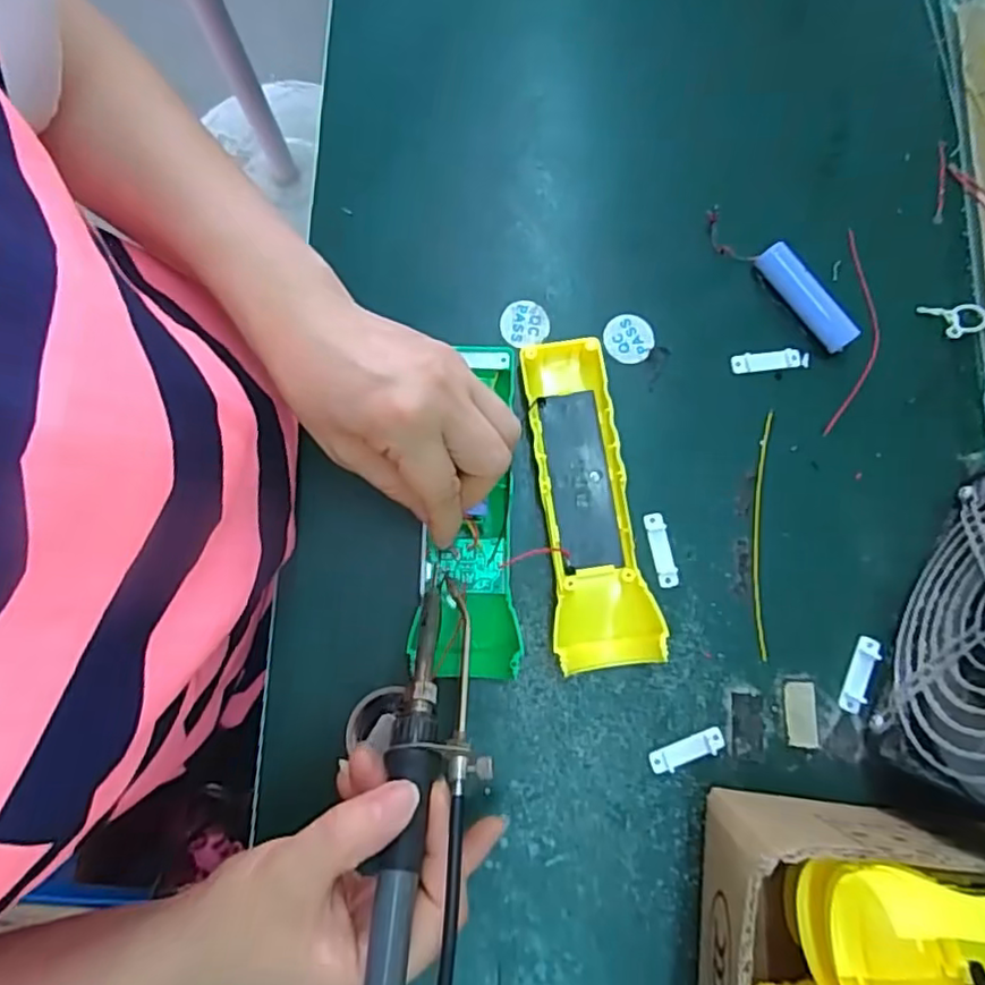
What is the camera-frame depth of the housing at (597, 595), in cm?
35.5
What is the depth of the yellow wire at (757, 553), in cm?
36.5
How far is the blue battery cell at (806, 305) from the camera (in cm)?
37.9
